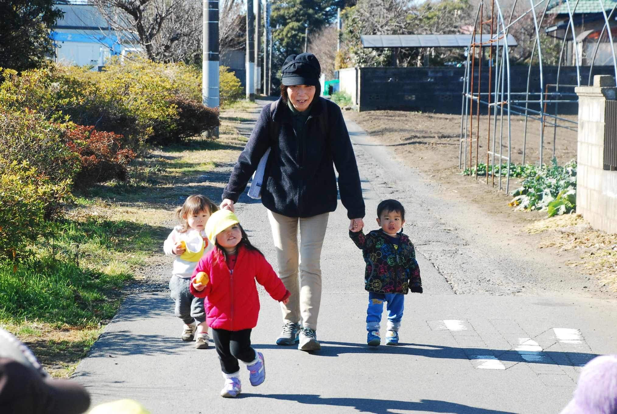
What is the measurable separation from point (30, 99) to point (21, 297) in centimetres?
466

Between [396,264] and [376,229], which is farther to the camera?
[376,229]

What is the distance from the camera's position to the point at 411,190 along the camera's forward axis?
40.1 ft

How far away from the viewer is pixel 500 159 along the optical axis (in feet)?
39.6

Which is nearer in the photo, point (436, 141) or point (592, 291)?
point (592, 291)

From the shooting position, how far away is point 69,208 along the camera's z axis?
354 inches

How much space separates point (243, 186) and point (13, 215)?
1811mm

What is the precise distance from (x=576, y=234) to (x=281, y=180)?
4878mm

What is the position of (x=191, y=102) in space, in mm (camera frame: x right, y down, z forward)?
(-2998, -2685, 17781)

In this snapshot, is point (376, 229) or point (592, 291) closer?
point (592, 291)

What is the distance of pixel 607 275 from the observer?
662 cm

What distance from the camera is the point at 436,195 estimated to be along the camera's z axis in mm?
11789

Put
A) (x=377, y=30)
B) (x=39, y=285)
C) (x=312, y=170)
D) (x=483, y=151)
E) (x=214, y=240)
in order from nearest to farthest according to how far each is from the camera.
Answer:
(x=214, y=240) < (x=312, y=170) < (x=39, y=285) < (x=483, y=151) < (x=377, y=30)

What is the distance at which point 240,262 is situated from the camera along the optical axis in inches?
151

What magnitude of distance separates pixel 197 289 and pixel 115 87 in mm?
10671

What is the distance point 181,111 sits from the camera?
17.4 m

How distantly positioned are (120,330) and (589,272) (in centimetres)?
451

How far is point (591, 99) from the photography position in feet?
28.4

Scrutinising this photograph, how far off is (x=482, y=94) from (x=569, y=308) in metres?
8.06

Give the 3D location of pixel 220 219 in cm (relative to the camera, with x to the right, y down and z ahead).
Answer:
(-48, 7, 381)

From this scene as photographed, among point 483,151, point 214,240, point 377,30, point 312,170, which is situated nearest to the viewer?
point 214,240

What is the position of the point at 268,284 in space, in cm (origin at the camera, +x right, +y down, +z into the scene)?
(-23, 44, 393)

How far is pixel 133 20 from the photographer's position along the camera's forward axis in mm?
25484
